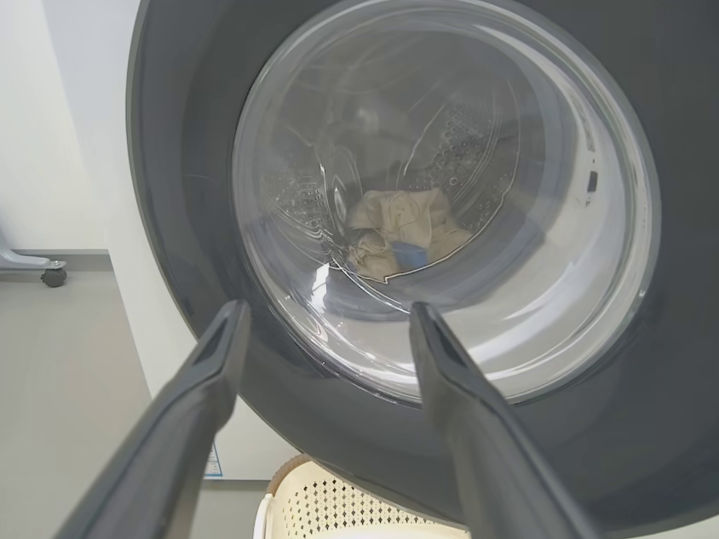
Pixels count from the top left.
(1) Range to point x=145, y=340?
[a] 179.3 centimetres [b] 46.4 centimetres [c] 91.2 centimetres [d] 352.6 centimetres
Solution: [b] 46.4 centimetres
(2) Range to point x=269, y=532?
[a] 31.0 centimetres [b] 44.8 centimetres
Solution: [b] 44.8 centimetres
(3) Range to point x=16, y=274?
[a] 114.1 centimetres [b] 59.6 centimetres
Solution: [a] 114.1 centimetres
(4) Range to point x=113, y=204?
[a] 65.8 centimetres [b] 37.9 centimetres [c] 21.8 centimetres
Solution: [b] 37.9 centimetres
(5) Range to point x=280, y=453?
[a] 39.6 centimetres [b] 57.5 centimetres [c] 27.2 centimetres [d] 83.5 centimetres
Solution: [b] 57.5 centimetres
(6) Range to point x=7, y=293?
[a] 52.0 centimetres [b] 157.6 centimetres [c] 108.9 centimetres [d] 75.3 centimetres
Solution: [c] 108.9 centimetres
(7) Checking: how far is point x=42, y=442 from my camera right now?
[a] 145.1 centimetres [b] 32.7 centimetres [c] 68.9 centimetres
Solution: [c] 68.9 centimetres
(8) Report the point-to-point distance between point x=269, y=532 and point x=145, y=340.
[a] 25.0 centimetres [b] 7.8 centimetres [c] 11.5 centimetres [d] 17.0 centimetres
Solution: [a] 25.0 centimetres
